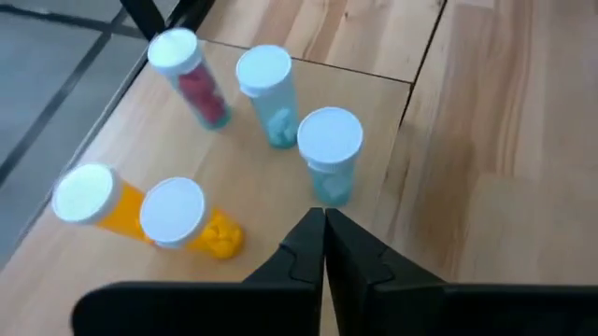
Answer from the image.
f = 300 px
How far is the white cap at pixel x=331, y=131 from where the picture was taken? About 11.4 centimeters.
Give your best guess for how wide the white cap at pixel x=331, y=131 is. 2.5 centimeters
